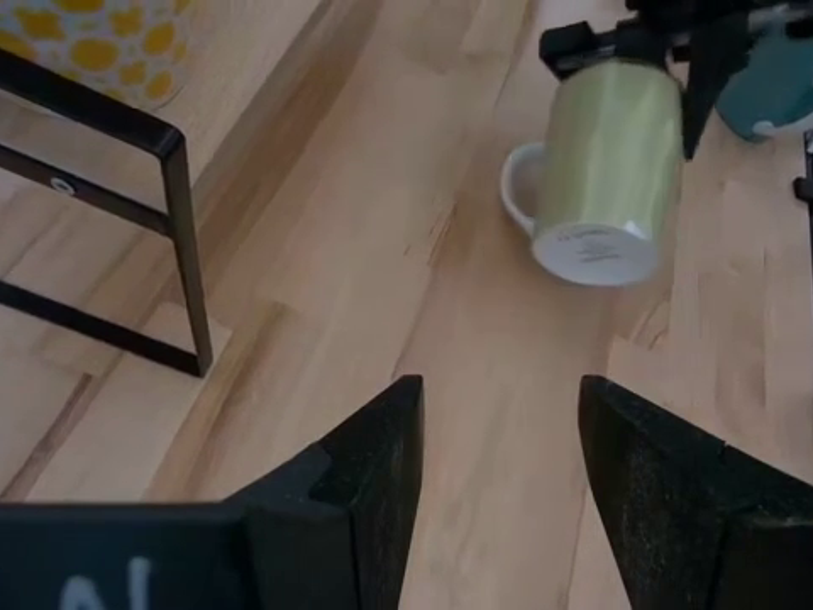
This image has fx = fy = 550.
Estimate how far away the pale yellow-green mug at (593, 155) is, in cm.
34.9
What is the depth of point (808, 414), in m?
0.44
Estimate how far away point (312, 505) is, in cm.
5.9
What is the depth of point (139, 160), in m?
0.15
